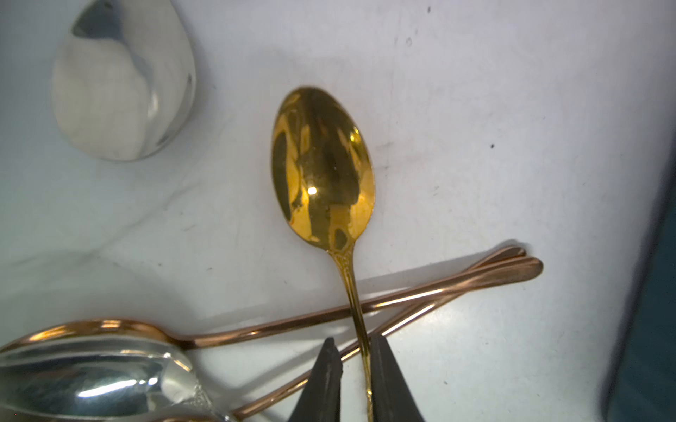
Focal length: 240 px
From where this photo was taken, how far away is the gold spoon at x=321, y=171, in inches? Tell me briefly. Answer: Estimated at 2.9 inches.
Looking at this photo, what's the depth of the spot at pixel x=170, y=207, in inches? Tell me briefly. Answer: Roughly 3.3 inches.
How far back from the lens is the spot at pixel x=136, y=379, in inches? Tell me briefly. Answer: About 3.5 inches from the camera.
how far apart the spot at pixel x=623, y=63 and the gold spoon at x=321, y=171
Use inches. Tell me briefly. Answer: Best guess: 5.2 inches.
Looking at this photo, what's the depth of the spot at pixel x=425, y=79, in inches? Tell me briefly. Answer: About 3.4 inches from the camera.
